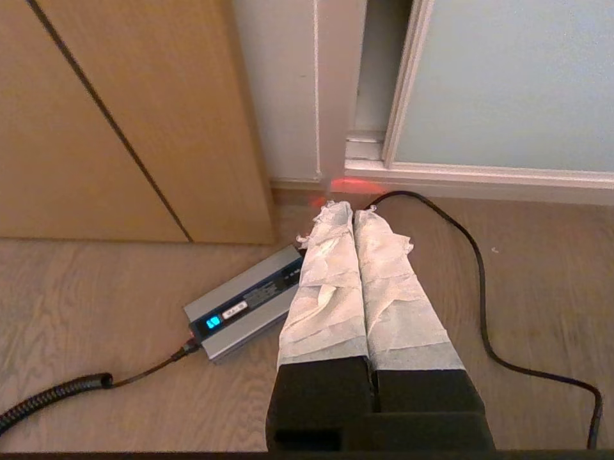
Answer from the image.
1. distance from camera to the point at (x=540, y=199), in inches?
32.4 inches
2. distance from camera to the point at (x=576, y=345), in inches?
27.8 inches
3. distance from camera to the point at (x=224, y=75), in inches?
16.7 inches
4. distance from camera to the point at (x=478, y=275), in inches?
30.2 inches
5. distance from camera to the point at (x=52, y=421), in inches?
26.6 inches
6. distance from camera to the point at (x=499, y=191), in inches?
32.1 inches
